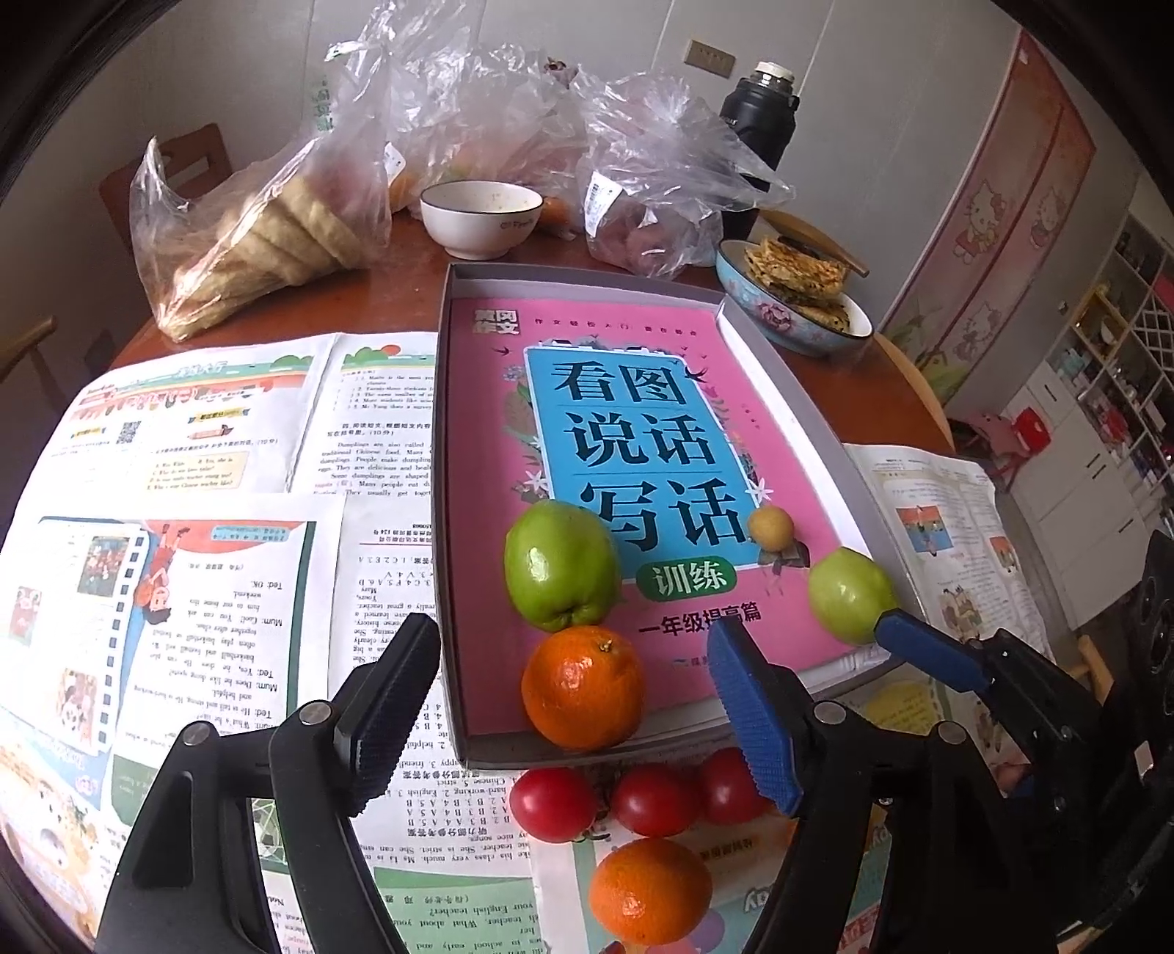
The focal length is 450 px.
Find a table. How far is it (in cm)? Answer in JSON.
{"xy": [903, 412], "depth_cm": 39.4}
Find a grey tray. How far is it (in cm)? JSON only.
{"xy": [800, 397], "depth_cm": 27.3}
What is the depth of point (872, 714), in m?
0.184
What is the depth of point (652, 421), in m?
0.260
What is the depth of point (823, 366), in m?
0.393
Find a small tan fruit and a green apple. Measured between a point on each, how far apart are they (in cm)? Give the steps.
Small tan fruit: pixel (771, 527), depth ≈ 20.9 cm
Green apple: pixel (562, 566), depth ≈ 15.0 cm
Gap across the image ≈ 10.1 cm
Depth gap = 20.9 - 15.0 = 5.9 cm
Straight-line distance = sqrt(gap across the image^2 + depth gap^2) = sqrt(10.1^2 + 5.9^2) = 11.7 cm
